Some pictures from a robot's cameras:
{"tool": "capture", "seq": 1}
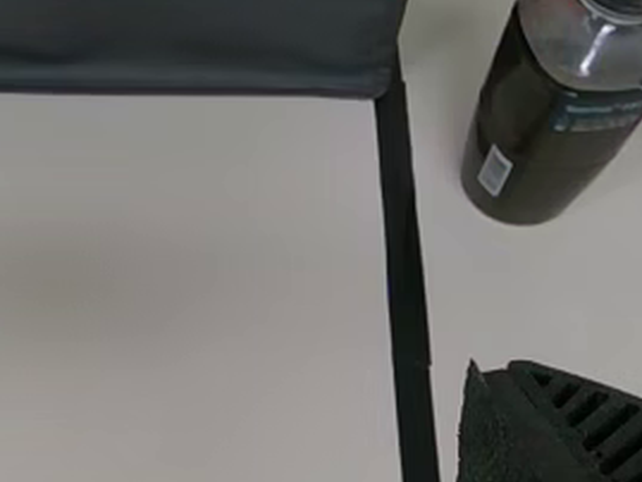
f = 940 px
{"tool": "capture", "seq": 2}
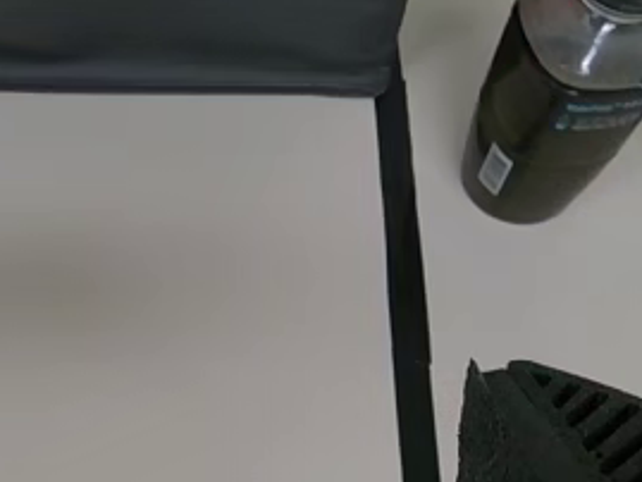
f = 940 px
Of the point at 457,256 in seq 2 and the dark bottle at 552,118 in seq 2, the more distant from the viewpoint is the point at 457,256 in seq 2.
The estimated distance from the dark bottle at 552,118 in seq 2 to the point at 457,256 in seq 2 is 10.2 cm.
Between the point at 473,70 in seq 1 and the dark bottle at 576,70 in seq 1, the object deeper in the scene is the point at 473,70 in seq 1.
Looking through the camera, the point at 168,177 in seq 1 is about 52.1 cm away.
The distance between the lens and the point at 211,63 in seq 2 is 54.0 cm.
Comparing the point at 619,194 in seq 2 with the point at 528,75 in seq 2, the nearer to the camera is the point at 528,75 in seq 2.
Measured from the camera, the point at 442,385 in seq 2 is 47.6 cm away.
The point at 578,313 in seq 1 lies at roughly 50.6 cm from the camera.
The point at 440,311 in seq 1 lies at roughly 49.7 cm from the camera.
